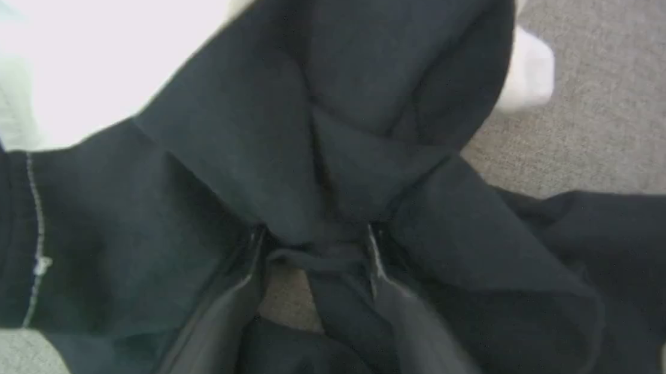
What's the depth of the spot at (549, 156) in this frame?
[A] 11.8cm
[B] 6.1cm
[A] 11.8cm
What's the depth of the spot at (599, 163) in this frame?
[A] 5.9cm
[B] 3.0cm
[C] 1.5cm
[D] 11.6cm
[D] 11.6cm
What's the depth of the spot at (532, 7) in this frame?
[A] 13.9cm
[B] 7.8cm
[A] 13.9cm
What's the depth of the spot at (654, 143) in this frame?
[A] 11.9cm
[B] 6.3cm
[A] 11.9cm
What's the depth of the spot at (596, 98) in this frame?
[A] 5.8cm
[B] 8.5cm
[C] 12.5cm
[C] 12.5cm
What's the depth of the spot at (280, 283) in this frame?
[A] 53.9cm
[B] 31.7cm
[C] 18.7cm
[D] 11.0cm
[D] 11.0cm
